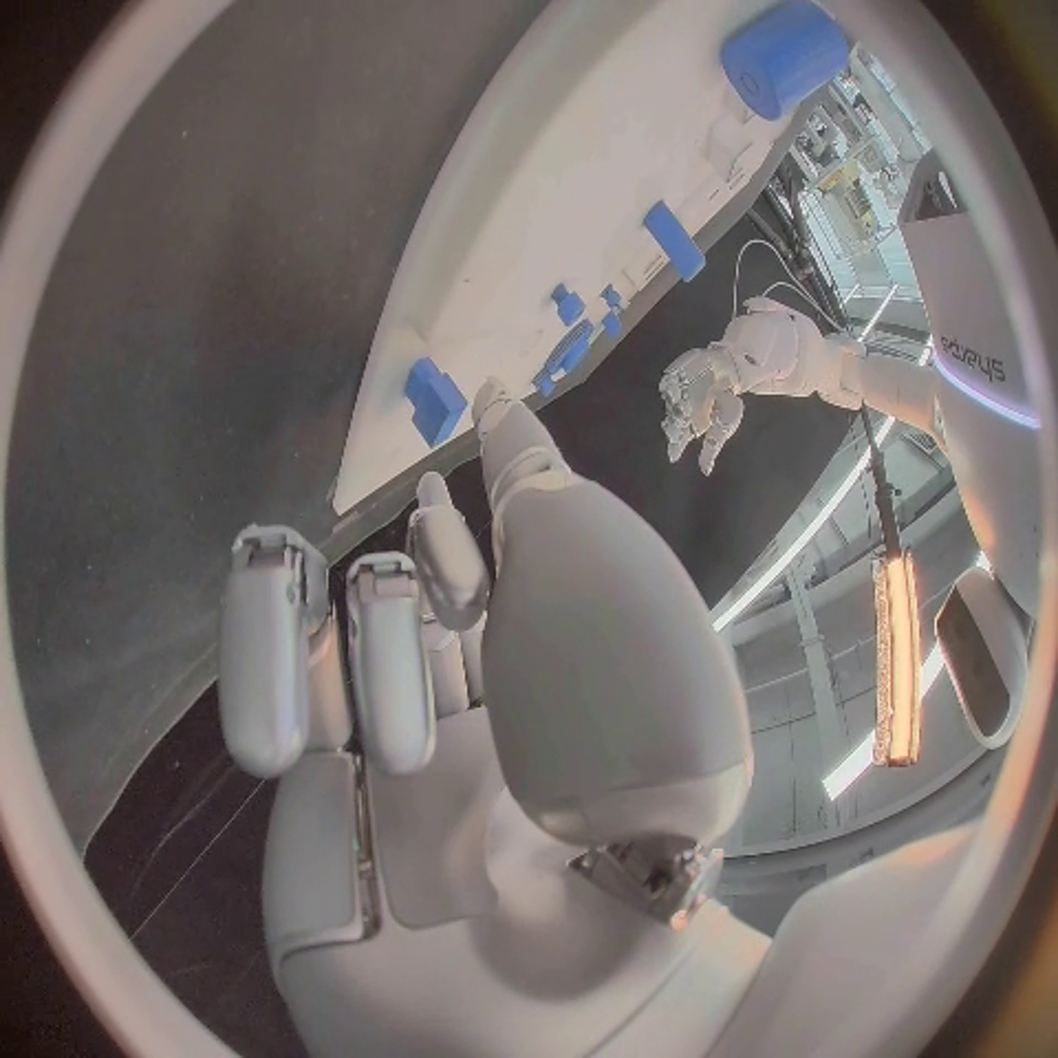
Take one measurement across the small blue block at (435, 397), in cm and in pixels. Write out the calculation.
Actual span ≈ 2.1 cm
Edges: (412, 414), (455, 384)
Apparent span = √((455 - 412)² + (414 - 384)²) = 52 px
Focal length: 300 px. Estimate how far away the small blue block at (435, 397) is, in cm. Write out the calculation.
Depth = focal length · actual span / apparent span = 300 · 2.1 / 52 = 12.1 cm
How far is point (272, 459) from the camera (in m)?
0.09
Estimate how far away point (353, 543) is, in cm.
23.9
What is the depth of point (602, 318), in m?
0.33
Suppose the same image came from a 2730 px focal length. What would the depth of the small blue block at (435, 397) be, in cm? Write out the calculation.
Depth = focal length · actual span / apparent span = 2730 · 2.1 / 52 = 110.2 cm
